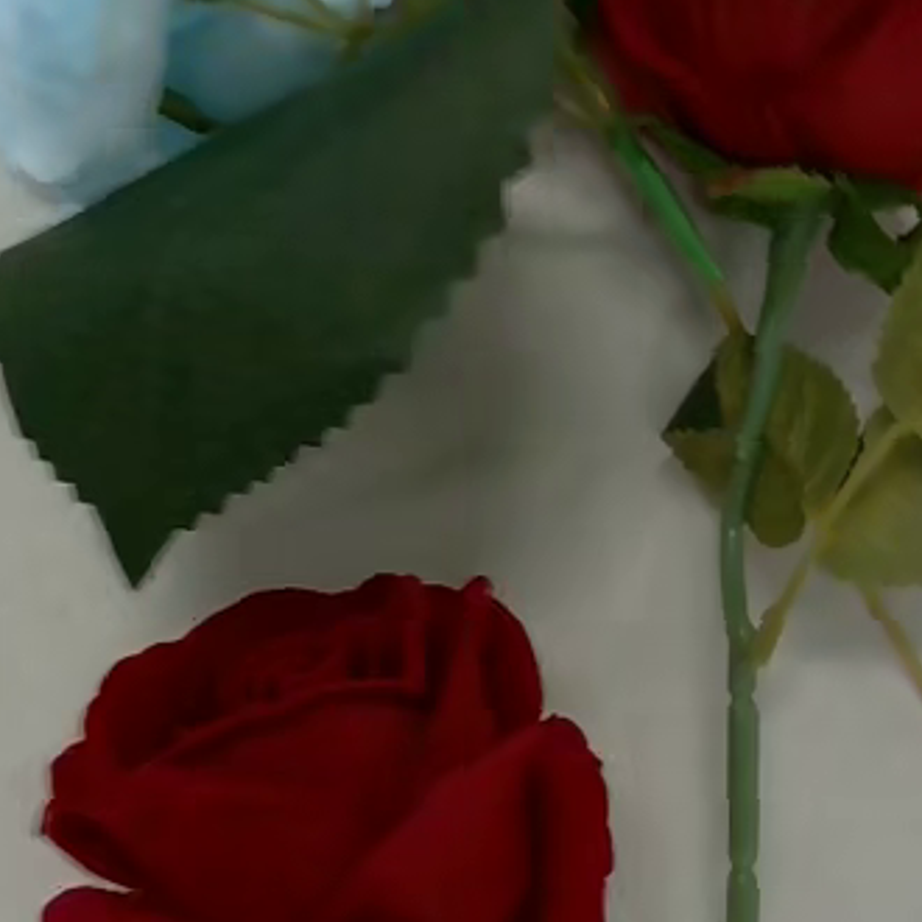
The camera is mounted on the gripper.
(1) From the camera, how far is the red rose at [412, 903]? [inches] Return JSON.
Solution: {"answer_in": 5.5}
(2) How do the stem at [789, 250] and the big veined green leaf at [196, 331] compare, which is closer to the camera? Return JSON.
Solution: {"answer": "big veined green leaf"}
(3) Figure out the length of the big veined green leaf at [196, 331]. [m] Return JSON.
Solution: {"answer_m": 0.082}
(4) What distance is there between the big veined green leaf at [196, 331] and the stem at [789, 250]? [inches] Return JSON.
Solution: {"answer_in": 4.4}
